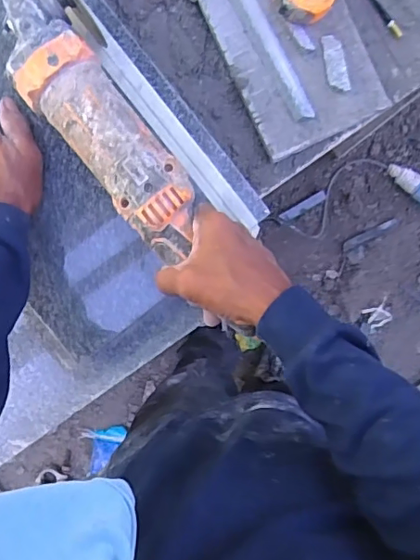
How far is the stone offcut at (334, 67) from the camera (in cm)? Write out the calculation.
Edge pixels: (329, 34), (341, 91)
Actual size ≈ 5.7 cm
Apparent size = √((341 - 329)² + (91 - 34)²) = 58 px
Focal length ≈ 530 px
Depth = focal length × actual size / apparent size = 530 × 5.7 / 58 = 52.1 cm
